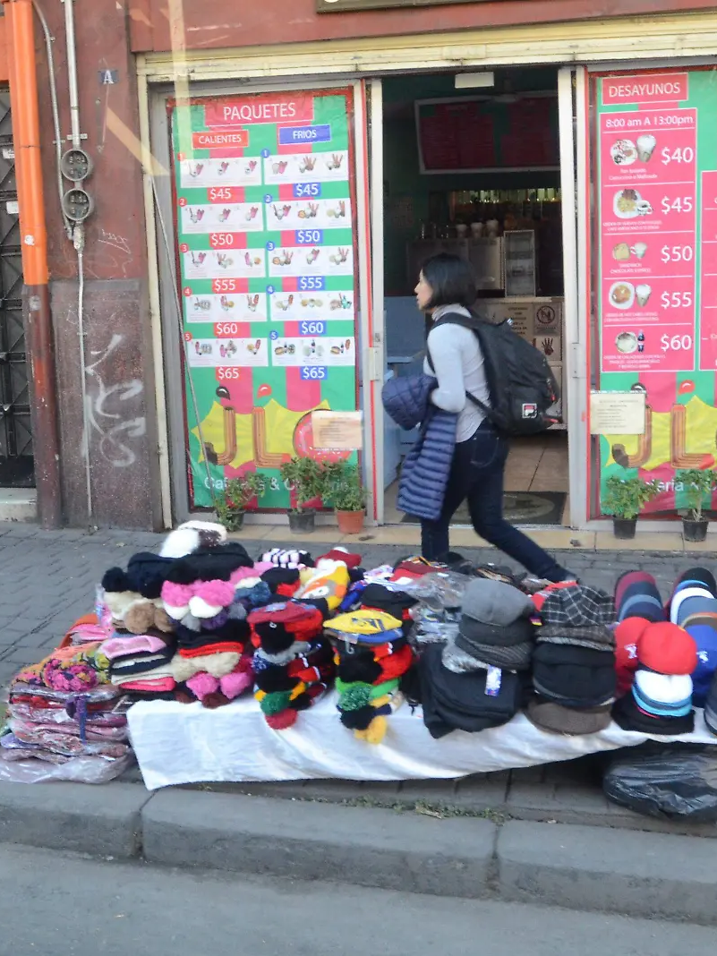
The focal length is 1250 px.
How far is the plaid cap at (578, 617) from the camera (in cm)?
407.8
